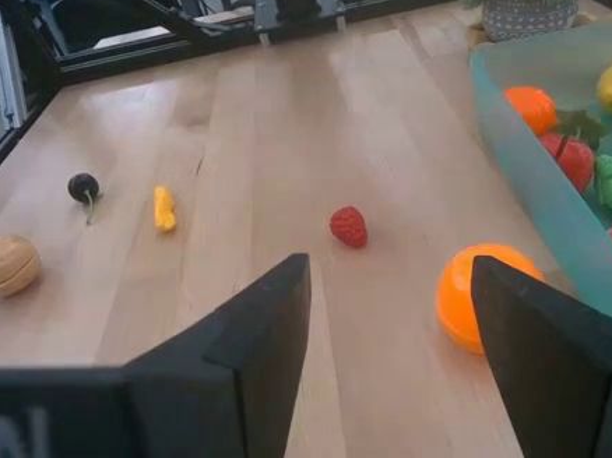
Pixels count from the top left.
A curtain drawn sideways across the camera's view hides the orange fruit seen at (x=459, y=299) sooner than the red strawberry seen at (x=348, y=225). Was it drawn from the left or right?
right
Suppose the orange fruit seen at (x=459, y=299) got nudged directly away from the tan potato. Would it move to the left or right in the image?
right
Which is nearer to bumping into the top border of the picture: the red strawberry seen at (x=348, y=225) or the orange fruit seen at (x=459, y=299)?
the red strawberry
